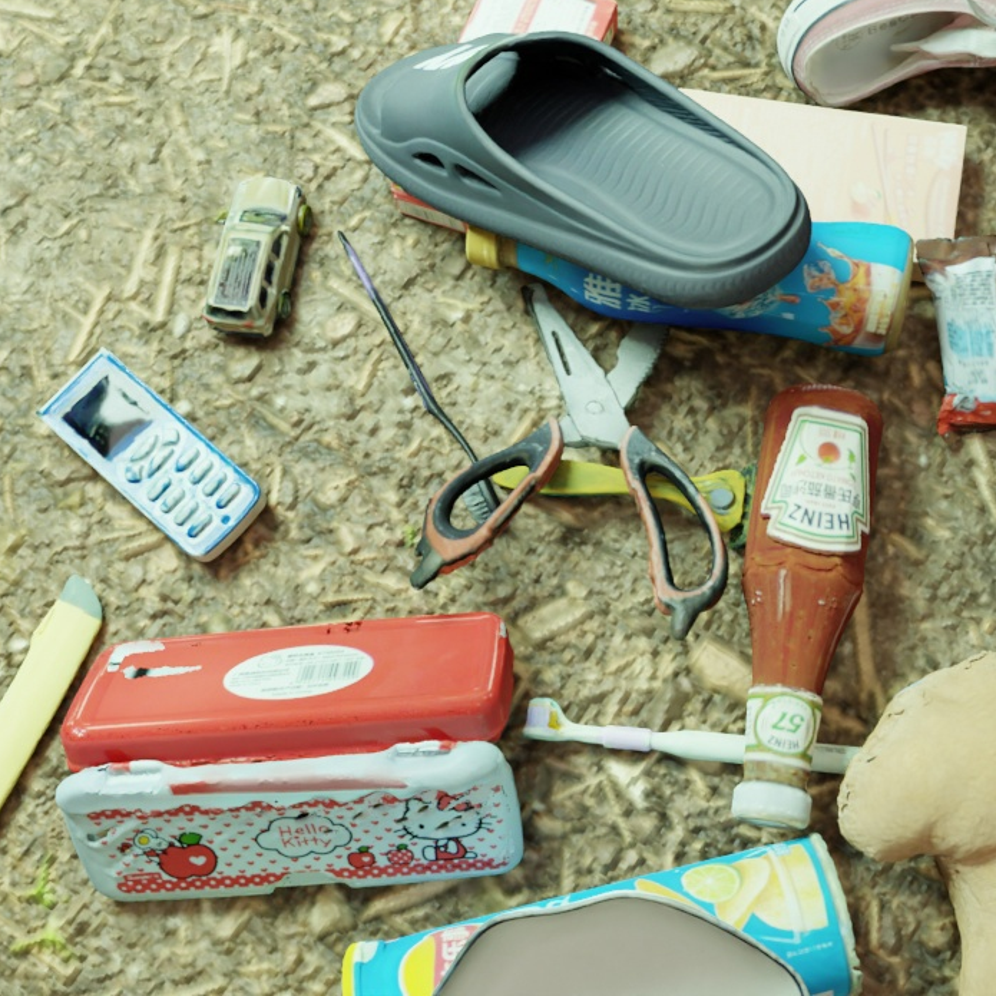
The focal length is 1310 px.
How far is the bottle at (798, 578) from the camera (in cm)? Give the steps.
Opposite edges: (827, 386), (770, 826)
Real size ≈ 20.6 cm
Size in the image = √((827 − 770)² + (826 − 386)²) = 444 px
Distance = focal length × real size / size in the image = 1310 × 20.6 / 444 = 60.8 cm
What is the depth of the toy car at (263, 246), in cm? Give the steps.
Opposite edges: (279, 179), (238, 334)
Real size ≈ 8.5 cm
Size in the image = √((279 − 238)² + (334 − 179)²) = 160 px
Distance = focal length × real size / size in the image = 1310 × 8.5 / 160 = 69.6 cm
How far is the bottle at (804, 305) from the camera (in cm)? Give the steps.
Opposite edges: (468, 260), (909, 283)
Real size ≈ 22.1 cm
Size in the image = √((909 − 468)² + (283 − 260)²) = 442 px
Distance = focal length × real size / size in the image = 1310 × 22.1 / 442 = 65.5 cm
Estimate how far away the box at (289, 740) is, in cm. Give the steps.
Opposite edges: (56, 801), (510, 766)
Real size ≈ 21.2 cm
Size in the image = √((510 − 56)² + (801 − 766)²) = 455 px
Distance = focal length × real size / size in the image = 1310 × 21.2 / 455 = 61.0 cm
